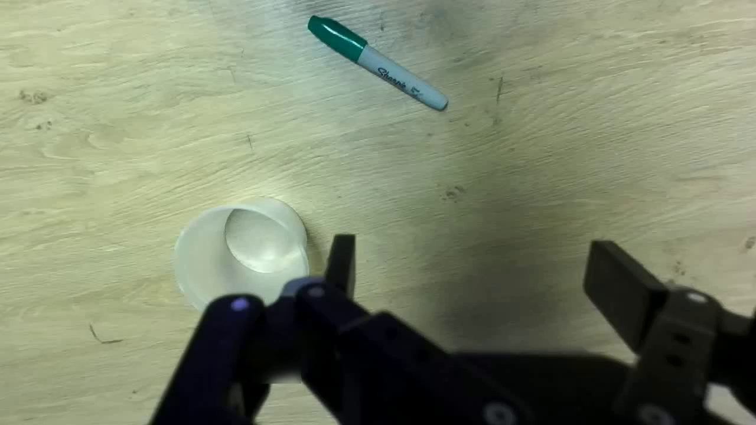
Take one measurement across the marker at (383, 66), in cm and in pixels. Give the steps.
True span ≈ 13.9 cm
Opposite edges: (310, 19), (445, 106)
Span in pixels = √((445 - 310)² + (106 - 19)²) = 161 px
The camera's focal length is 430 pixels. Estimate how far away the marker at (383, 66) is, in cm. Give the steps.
Distance = focal length · true span / span in pixels = 430 · 13.9 / 161 = 37.1 cm
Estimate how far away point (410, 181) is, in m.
0.42
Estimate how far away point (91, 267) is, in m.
0.46
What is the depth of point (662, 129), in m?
0.41
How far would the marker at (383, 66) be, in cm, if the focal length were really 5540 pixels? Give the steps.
Distance = focal length · true span / span in pixels = 5540 · 13.9 / 161 = 478.3 cm
